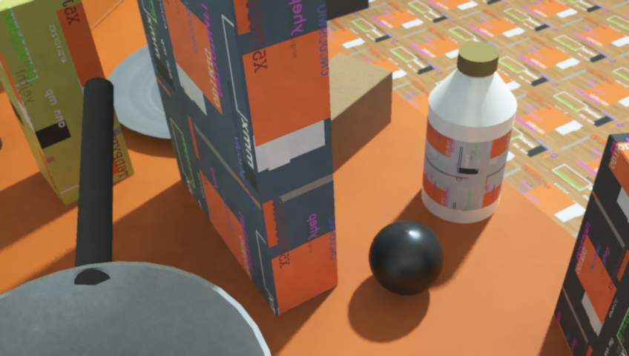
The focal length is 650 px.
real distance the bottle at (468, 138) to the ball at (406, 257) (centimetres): 10.7
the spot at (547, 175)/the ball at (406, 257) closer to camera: ball at (406, 257)
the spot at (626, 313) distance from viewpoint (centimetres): 36.7
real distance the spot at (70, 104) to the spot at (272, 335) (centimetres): 26.1
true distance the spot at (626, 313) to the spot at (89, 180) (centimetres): 33.9
